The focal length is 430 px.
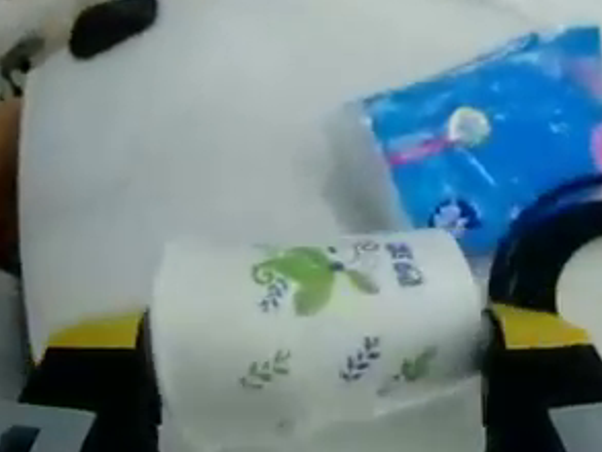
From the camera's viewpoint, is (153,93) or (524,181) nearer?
(524,181)

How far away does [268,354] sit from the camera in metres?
0.099

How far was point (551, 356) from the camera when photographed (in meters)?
0.081

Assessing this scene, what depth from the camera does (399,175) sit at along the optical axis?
166 millimetres

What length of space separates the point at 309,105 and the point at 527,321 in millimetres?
176

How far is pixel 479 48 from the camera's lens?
0.232 meters

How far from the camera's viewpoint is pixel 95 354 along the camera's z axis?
0.290ft

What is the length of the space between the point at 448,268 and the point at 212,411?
69 millimetres

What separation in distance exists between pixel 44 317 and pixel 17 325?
21 mm

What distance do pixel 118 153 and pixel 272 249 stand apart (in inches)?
7.10

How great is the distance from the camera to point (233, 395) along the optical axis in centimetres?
9.8

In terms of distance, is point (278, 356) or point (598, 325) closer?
point (278, 356)

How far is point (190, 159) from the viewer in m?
0.235

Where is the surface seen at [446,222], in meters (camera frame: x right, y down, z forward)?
(0.055, 0.000, 0.161)

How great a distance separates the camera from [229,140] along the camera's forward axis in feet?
0.776

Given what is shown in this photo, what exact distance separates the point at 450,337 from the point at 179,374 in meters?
0.065

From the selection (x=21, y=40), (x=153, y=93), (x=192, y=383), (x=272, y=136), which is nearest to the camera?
(x=192, y=383)

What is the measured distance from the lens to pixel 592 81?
6.38 inches

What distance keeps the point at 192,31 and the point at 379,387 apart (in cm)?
32.0

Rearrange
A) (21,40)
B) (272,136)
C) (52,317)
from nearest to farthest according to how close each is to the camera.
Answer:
1. (52,317)
2. (272,136)
3. (21,40)

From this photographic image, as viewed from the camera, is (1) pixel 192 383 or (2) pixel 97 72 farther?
(2) pixel 97 72

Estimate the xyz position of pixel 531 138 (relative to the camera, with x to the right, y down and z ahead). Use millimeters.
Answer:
(99, -33, 166)

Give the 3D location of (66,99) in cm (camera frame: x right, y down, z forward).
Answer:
(-19.5, -9.4, 31.3)
